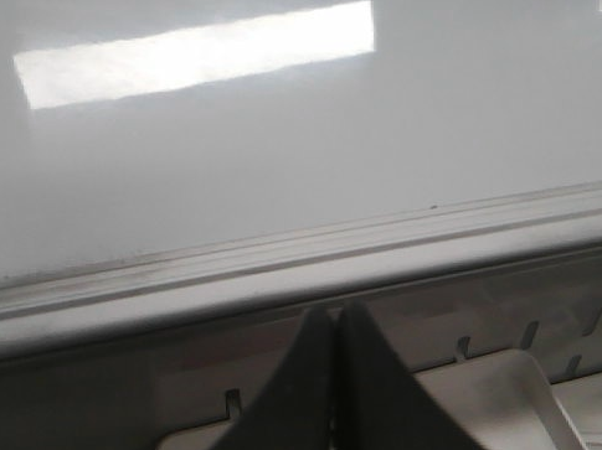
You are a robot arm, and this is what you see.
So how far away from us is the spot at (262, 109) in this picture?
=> 26.9 cm
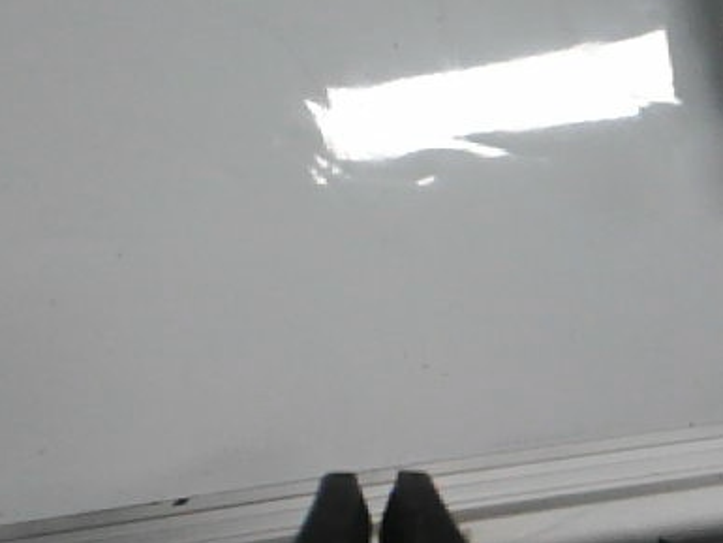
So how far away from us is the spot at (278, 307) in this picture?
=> 20.8 cm
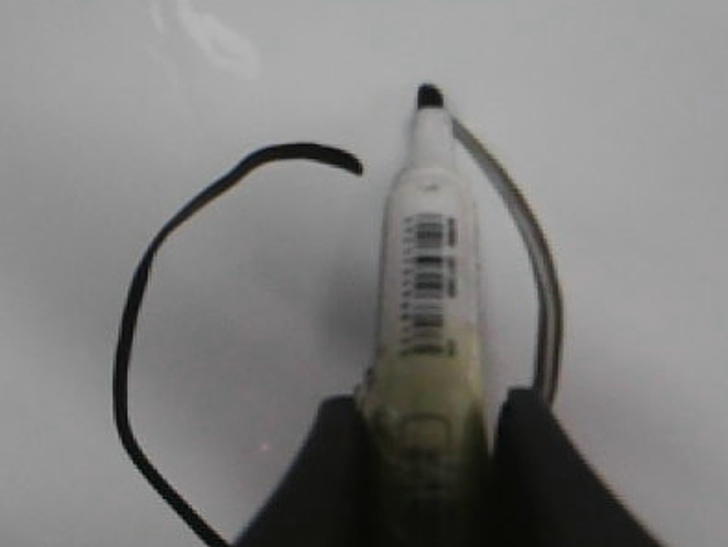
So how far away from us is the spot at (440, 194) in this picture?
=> 12.3 cm
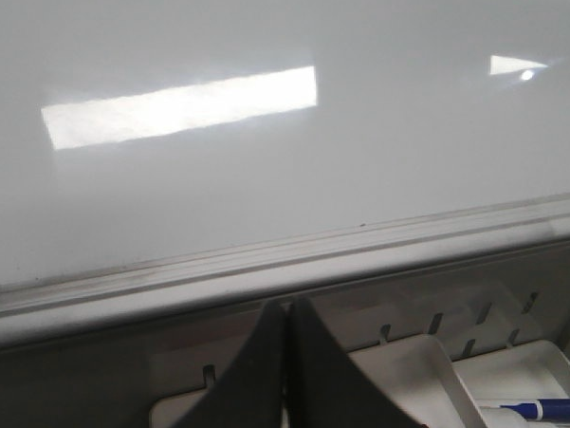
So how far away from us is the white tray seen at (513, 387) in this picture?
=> 37.8 cm
